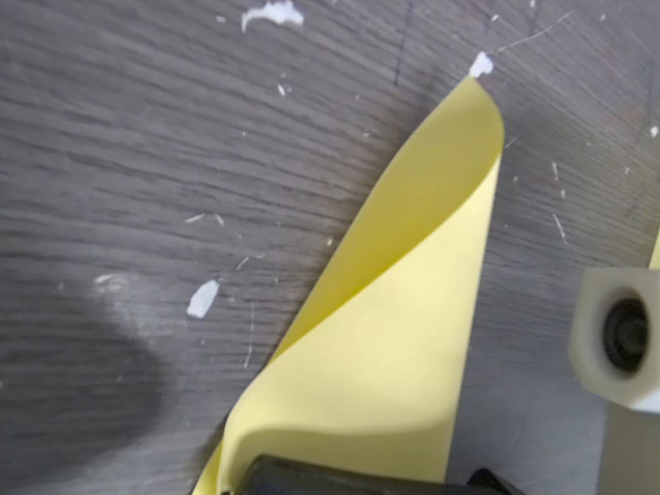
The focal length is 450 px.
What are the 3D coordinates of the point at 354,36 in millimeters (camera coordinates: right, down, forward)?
(4, -47, 116)

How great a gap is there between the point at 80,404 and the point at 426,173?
0.333 ft

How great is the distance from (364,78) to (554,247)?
0.128 m

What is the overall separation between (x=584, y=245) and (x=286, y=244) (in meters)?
0.165

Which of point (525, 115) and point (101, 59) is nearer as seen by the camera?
point (101, 59)

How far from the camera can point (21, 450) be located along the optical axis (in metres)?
0.079

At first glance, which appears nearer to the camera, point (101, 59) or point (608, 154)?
point (101, 59)

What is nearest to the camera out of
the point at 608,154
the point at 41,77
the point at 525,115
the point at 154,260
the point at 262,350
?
the point at 41,77

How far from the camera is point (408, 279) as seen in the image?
126 mm

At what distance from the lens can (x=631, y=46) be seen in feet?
0.695

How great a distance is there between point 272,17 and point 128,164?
4.3 centimetres

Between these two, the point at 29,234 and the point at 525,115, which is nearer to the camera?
the point at 29,234

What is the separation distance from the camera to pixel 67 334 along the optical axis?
0.082 m

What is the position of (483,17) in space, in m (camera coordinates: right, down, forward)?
(0.040, -0.060, 0.147)

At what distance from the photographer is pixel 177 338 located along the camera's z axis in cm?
10.0

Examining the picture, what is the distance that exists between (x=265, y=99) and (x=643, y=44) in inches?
7.10

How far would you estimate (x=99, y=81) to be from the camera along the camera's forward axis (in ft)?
0.253

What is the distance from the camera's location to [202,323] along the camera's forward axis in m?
0.104

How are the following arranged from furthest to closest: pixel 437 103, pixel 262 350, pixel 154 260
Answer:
pixel 437 103
pixel 262 350
pixel 154 260

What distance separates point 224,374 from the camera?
112 mm

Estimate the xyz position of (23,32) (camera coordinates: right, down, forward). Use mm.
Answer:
(-50, -34, 67)

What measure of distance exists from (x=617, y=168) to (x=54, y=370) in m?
0.236

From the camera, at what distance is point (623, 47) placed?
20.7cm
